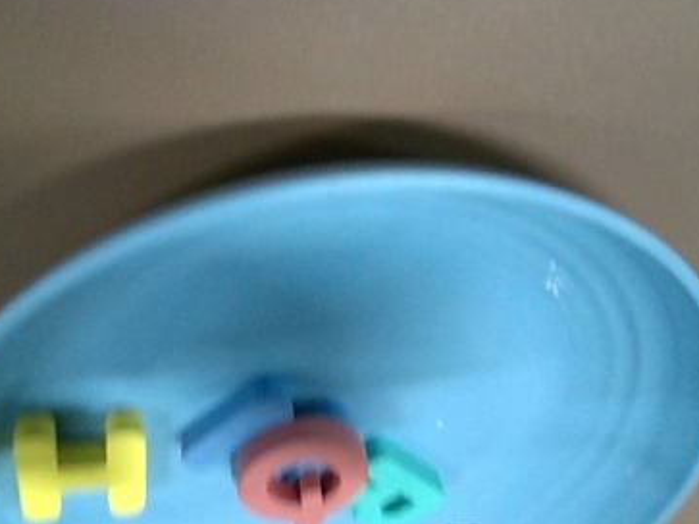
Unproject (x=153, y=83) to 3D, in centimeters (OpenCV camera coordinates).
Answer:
(-3.5, -3.2, 13.3)

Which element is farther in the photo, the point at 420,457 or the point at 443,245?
the point at 420,457

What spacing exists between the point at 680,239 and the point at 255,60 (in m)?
0.113

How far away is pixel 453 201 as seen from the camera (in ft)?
0.490

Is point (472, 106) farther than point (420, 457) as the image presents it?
No

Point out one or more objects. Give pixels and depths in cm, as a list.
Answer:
- blue plate (574, 395): 20.1 cm

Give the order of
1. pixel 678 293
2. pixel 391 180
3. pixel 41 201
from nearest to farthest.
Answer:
pixel 391 180 → pixel 41 201 → pixel 678 293

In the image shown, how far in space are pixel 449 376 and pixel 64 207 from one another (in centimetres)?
10.1

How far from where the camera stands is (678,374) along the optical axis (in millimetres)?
189

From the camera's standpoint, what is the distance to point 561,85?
14.9 centimetres

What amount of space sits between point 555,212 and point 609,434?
89mm

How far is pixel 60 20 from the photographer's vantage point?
4.89 inches

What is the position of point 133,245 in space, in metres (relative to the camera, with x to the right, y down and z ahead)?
(-0.035, -0.003, 0.121)

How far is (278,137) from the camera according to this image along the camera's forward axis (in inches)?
5.68

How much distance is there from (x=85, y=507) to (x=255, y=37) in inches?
5.14

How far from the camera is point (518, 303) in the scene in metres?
0.177

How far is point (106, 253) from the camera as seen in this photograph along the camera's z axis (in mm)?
120

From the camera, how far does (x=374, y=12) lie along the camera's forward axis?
0.438 ft
